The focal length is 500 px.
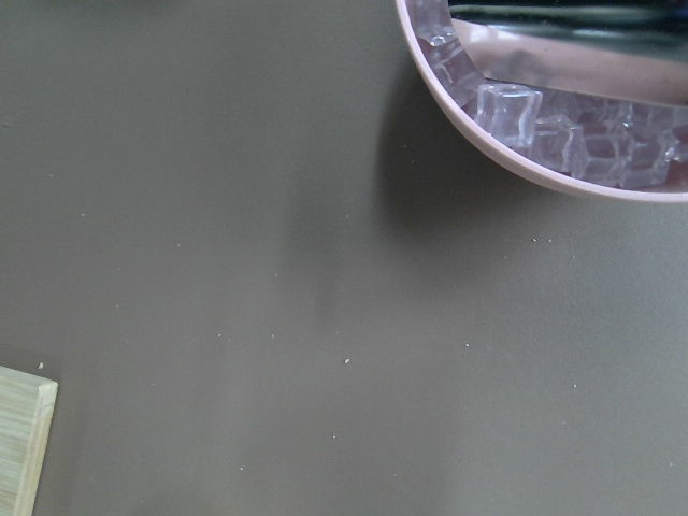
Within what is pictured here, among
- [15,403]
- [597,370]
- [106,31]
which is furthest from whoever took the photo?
[106,31]

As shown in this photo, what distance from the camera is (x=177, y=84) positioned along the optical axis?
1.034 ft

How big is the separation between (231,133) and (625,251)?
23.7 centimetres

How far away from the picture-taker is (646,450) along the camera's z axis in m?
0.262

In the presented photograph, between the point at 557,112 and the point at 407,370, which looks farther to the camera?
the point at 407,370

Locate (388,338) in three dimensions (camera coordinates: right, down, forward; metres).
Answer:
(0.025, 0.047, 0.285)

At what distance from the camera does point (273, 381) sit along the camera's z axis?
0.293 m

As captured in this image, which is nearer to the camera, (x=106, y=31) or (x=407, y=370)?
(x=407, y=370)

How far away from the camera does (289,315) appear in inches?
11.58

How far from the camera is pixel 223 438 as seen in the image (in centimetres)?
29.4

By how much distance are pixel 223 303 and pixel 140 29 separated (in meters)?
0.187

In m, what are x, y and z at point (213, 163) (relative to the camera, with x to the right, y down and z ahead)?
(-0.082, -0.057, 0.308)

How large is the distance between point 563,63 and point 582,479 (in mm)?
211

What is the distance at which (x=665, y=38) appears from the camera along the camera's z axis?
0.184 m

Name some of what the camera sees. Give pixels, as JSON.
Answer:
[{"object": "pink ice bowl", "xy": [538, 162]}]

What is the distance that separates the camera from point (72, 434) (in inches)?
12.12

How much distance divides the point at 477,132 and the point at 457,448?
17.7 cm

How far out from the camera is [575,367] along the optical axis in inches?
10.62
